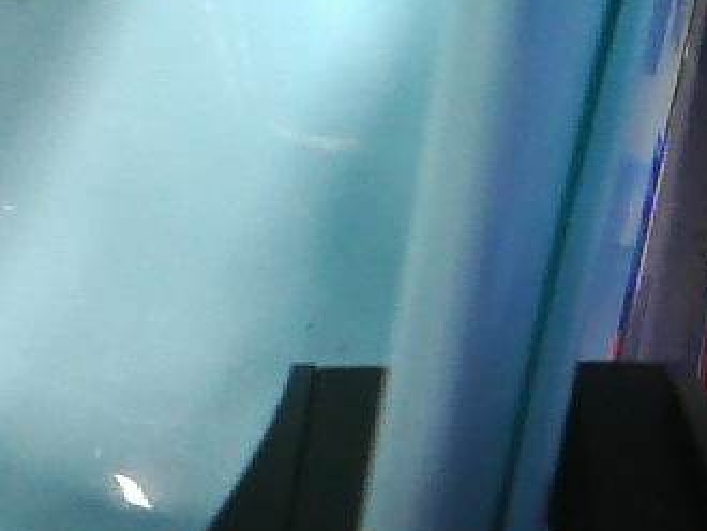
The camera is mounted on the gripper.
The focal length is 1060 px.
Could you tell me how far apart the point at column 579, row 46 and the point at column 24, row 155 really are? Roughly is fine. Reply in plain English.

Approximately 18 centimeters.

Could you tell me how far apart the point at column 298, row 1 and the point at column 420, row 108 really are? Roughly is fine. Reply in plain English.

Approximately 4 centimeters.

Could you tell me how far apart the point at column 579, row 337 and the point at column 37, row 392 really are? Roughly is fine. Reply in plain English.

Approximately 18 centimeters.

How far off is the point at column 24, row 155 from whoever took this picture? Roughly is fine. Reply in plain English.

It's roughly 25 centimeters from the lens.

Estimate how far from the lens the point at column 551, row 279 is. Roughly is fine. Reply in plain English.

The point at column 551, row 279 sits about 9 centimeters away.

